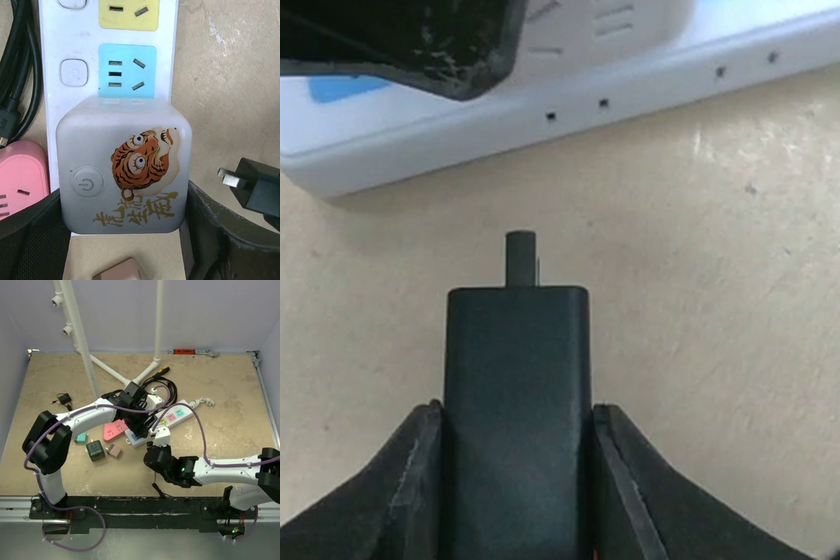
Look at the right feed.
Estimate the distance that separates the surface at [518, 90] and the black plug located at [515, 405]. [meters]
0.077 m
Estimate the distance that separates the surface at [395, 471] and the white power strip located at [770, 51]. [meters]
0.132 m
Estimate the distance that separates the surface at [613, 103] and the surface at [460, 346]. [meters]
0.081 m
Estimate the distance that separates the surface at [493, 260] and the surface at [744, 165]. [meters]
0.069 m
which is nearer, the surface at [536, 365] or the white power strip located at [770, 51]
the surface at [536, 365]
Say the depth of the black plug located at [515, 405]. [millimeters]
136 mm
